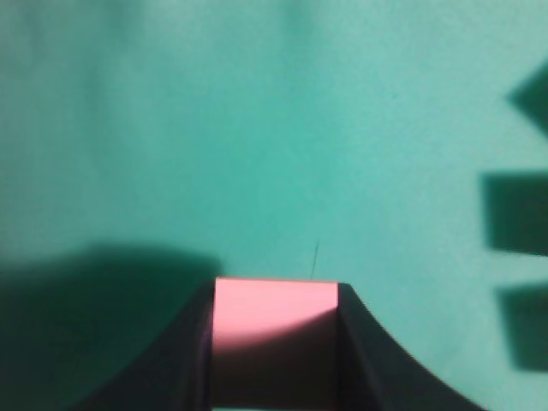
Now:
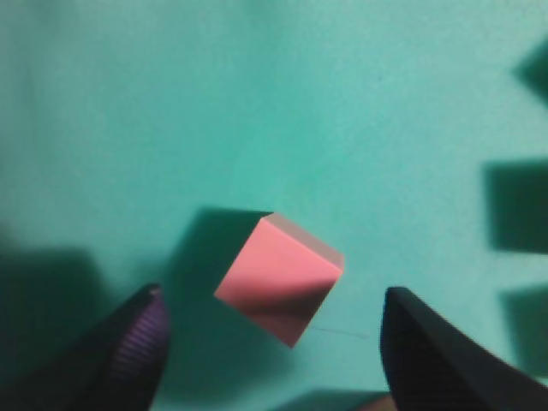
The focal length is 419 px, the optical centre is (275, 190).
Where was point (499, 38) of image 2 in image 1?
[496, 70]
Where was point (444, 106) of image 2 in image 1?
[448, 123]
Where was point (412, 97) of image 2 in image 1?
[420, 113]
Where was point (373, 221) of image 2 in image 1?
[382, 218]
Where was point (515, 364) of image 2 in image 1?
[508, 357]
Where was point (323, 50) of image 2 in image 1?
[346, 71]
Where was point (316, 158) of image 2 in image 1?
[334, 161]
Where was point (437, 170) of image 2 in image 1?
[441, 177]
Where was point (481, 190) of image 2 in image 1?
[479, 196]
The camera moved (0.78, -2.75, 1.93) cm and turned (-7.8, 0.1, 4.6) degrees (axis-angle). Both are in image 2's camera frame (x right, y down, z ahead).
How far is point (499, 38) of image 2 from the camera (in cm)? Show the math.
Match in image 1: (496, 70)
Lens distortion: small
Without the rotation = (496, 70) rotated by (7.8, -0.1, -4.6) degrees = (494, -13)
Shift in y = -13 - 38 = -51 px
Pixels from centre = -13 - 190 = -203 px
Depth = (focal length · move down - pixels from centre · move ahead) / shift = (419 · (-2.75) - (-203) · 1.93) / (-51) = (-1152.25 - (-391.79)) / (-51) = -760.46 / (-51) = 14.9 cm
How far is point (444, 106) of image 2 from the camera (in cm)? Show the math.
Match in image 1: (448, 123)
Lens distortion: small
Without the rotation = (448, 123) rotated by (7.8, -0.1, -4.6) degrees = (445, 49)
Shift in y = 49 - 106 = -57 px
Pixels from centre = 49 - 190 = -141 px
Depth = (focal length · move down - pixels from centre · move ahead) / shift = (419 · (-2.75) - (-141) · 1.93) / (-57) = (-1152.25 - (-272.13)) / (-57) = -880.12 / (-57) = 15.4 cm
